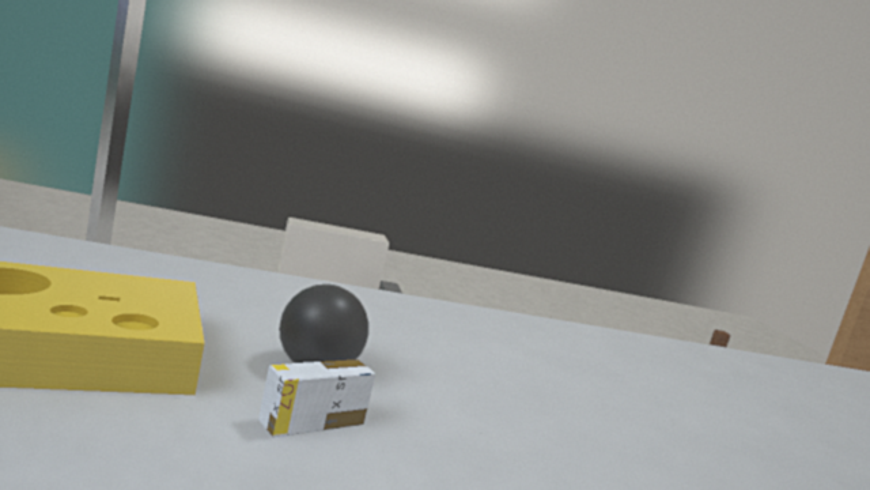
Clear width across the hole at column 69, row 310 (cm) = 2
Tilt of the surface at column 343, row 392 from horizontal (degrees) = 90
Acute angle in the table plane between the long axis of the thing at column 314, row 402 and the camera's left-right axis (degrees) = 38
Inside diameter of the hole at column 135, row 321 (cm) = 3
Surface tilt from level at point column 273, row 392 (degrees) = 90
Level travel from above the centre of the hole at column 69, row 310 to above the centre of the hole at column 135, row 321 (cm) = 4
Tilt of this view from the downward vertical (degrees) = 79
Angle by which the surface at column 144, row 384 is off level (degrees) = 90
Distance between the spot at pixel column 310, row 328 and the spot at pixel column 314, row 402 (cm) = 7
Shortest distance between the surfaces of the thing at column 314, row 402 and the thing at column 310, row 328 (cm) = 3
